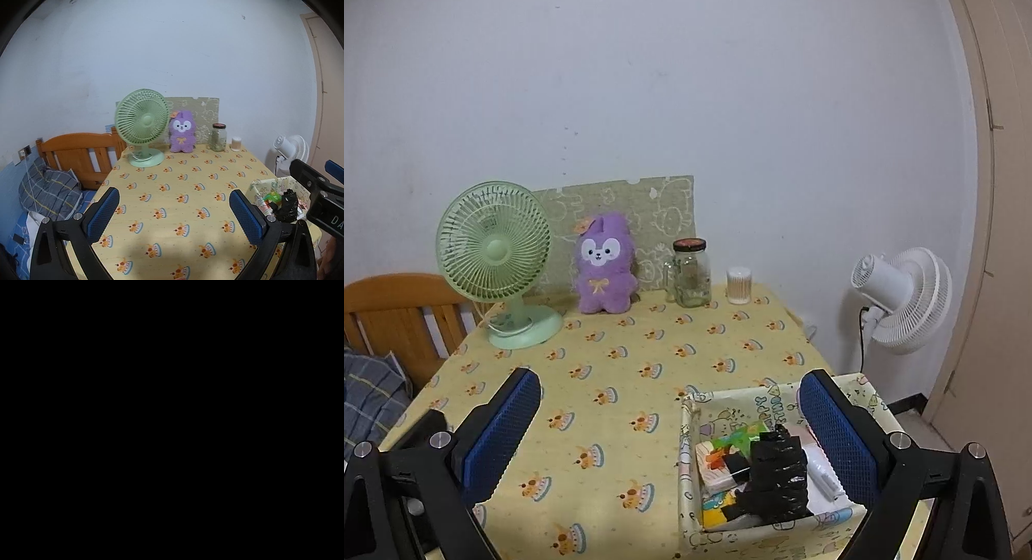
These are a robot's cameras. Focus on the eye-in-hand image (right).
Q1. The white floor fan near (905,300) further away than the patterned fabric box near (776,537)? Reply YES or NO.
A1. YES

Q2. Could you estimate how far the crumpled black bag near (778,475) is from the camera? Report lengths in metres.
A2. 0.192 metres or so.

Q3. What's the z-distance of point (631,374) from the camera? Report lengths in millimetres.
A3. I'd say 484 millimetres.

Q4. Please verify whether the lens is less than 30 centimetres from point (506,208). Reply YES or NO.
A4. NO

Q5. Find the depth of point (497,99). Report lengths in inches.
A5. 23.2 inches.

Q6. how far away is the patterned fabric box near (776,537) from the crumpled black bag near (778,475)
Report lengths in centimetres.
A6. Approximately 5.0 centimetres.

